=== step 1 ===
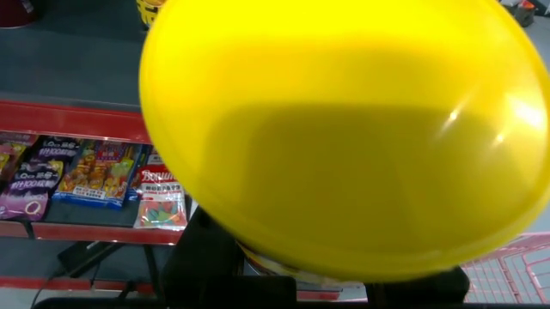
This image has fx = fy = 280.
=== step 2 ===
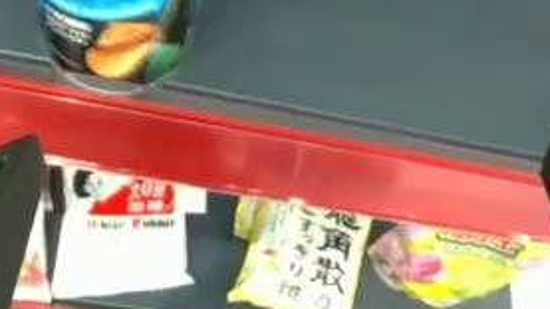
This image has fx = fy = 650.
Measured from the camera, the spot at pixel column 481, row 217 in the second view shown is 33.9 cm away.
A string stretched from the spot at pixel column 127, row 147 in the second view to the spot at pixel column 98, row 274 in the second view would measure 38.7 cm.
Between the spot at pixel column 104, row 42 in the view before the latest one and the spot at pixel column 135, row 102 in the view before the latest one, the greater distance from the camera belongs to the spot at pixel column 104, row 42 in the view before the latest one.
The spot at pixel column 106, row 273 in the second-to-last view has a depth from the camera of 97.6 cm.
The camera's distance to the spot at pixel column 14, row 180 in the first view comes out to 69.9 cm.
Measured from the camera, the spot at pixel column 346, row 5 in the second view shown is 34.0 cm away.
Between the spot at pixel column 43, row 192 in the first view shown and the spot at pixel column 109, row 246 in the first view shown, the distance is 38.7 cm.
